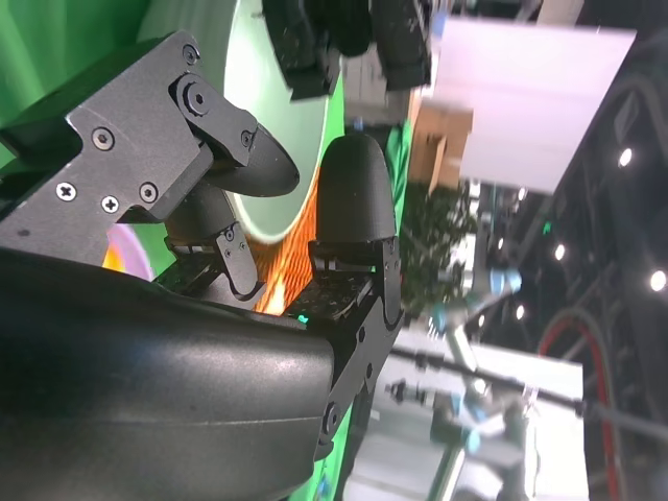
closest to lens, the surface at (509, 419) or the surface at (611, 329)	The surface at (509, 419).
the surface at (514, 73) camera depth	7.4 ft.
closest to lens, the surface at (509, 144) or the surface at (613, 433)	The surface at (509, 144).
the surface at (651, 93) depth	12.2 ft.
